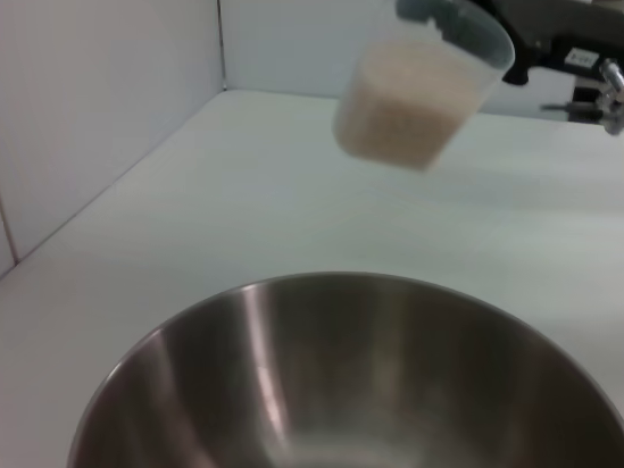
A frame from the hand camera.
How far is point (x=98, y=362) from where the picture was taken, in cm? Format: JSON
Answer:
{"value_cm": 44.3}
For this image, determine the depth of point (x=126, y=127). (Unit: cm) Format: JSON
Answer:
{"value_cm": 65.3}
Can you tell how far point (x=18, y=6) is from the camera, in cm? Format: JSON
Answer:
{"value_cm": 49.1}
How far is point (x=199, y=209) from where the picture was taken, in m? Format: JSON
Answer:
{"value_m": 0.605}
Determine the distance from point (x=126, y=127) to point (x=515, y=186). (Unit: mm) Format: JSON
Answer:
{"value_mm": 363}
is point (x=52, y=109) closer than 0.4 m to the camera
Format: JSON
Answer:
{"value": false}
